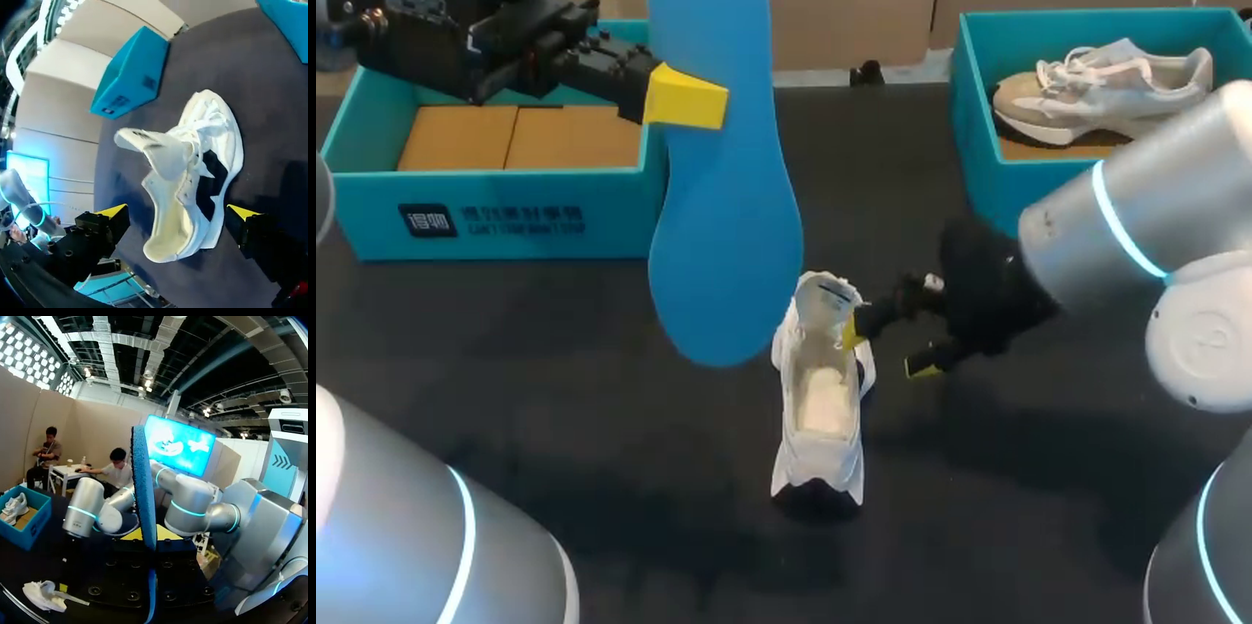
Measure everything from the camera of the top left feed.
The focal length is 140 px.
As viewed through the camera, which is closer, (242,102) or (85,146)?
(242,102)

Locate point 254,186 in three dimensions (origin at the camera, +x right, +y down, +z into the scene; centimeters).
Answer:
(15.2, 5.1, 16.1)

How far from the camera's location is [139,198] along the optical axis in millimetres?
395

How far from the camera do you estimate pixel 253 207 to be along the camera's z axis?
0.155 m

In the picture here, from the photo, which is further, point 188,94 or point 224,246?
point 188,94

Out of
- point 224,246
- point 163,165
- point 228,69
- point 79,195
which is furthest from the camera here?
point 79,195

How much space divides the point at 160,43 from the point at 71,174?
72.26 inches

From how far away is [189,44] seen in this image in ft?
1.091

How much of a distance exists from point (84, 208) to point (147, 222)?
1.833m

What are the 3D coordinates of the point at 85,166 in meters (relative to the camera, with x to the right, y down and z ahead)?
(-0.994, 0.167, 1.750)

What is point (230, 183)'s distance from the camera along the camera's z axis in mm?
195

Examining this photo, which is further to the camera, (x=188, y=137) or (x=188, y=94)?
(x=188, y=94)

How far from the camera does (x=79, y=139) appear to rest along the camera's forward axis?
165.3 centimetres

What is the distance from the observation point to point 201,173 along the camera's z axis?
0.515 ft

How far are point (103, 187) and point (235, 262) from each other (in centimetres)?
67.3

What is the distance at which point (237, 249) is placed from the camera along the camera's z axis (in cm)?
15.4

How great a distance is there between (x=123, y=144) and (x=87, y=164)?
74.28 inches

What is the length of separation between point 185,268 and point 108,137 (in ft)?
2.177

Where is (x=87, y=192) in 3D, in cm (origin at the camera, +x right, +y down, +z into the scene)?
(-101.3, 55.7, 179.3)

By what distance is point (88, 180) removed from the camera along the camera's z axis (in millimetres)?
1789

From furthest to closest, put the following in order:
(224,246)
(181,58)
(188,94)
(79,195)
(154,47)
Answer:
(79,195) → (154,47) → (181,58) → (188,94) → (224,246)

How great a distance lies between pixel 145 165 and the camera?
39.0 cm

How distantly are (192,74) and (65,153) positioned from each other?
1.820 meters
